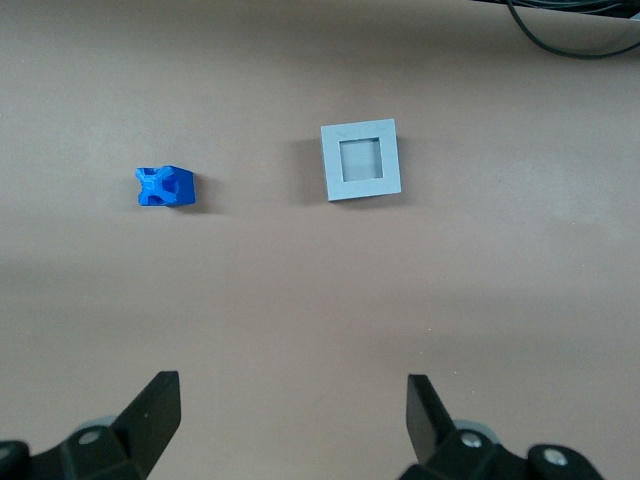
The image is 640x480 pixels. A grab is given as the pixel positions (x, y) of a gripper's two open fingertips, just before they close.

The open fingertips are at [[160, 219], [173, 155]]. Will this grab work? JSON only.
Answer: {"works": true}

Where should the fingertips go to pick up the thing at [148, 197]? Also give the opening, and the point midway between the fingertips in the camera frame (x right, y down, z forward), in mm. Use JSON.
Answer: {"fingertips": [[140, 214], [180, 156]], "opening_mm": 89, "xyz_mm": [-206, -70, 483]}

